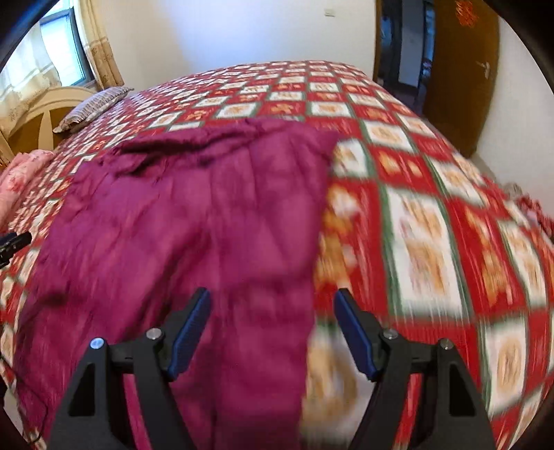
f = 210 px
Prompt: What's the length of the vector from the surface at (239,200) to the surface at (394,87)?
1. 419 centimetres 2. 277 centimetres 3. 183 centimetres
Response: 1

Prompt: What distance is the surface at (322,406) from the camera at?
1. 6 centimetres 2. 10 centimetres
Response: 2

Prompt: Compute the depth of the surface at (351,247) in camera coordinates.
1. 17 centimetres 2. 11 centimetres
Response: 1

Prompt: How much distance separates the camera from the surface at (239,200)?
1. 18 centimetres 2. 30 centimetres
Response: 1

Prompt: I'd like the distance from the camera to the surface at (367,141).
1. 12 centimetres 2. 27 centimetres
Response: 2

